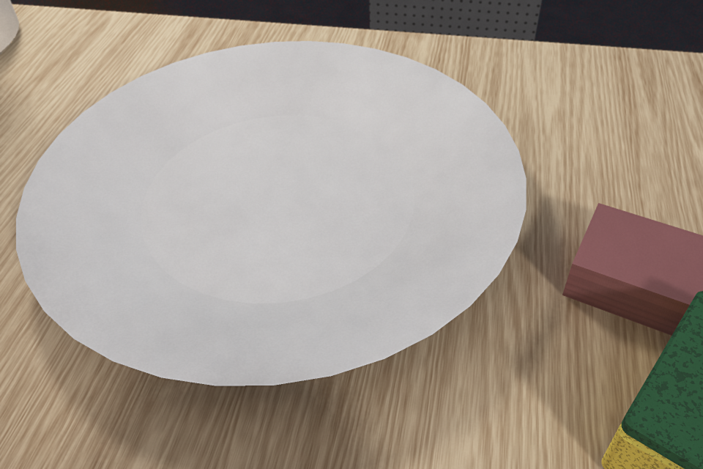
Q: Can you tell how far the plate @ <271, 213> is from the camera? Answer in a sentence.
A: From the viewpoint of this photo, the plate @ <271, 213> is 0.280 m away.
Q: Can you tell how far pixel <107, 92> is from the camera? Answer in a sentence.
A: From the viewpoint of this photo, pixel <107, 92> is 0.354 m away.
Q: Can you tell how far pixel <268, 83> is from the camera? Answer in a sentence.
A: From the viewpoint of this photo, pixel <268, 83> is 0.336 m away.
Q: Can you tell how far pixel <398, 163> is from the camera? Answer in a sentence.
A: From the viewpoint of this photo, pixel <398, 163> is 0.300 m away.
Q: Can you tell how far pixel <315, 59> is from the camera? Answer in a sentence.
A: From the viewpoint of this photo, pixel <315, 59> is 0.341 m away.
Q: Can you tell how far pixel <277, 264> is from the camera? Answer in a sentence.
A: From the viewpoint of this photo, pixel <277, 264> is 0.260 m away.
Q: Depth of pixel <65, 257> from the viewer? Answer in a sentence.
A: Relative to the camera, pixel <65, 257> sits at a depth of 0.251 m.
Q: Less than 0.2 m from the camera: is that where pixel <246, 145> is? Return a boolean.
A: False
